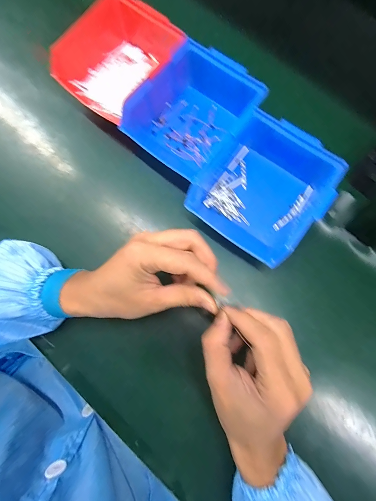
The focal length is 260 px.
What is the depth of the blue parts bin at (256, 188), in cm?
30.8
